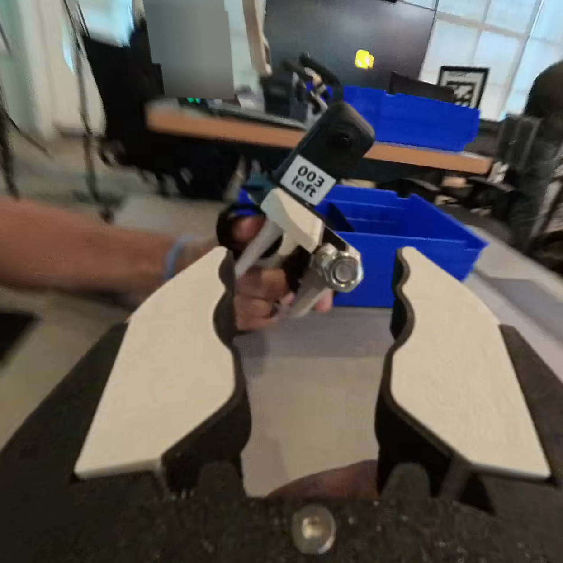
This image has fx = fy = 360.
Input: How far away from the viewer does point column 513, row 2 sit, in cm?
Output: It's roughly 454.4 cm from the lens.
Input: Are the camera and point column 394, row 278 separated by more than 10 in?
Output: No
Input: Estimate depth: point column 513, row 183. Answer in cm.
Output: 240.1 cm, roughly.
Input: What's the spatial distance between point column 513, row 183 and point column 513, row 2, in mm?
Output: Somewhere around 4039 mm.
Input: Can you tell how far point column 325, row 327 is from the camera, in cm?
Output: It's 40.4 cm away.
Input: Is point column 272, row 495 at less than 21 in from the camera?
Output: Yes
